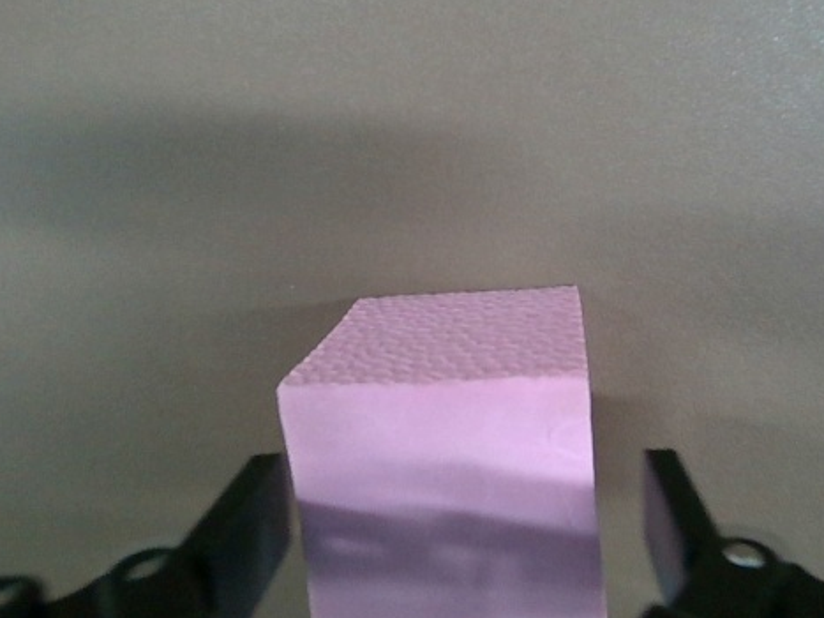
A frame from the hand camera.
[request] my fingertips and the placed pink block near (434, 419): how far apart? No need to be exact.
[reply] I estimate 2 in.
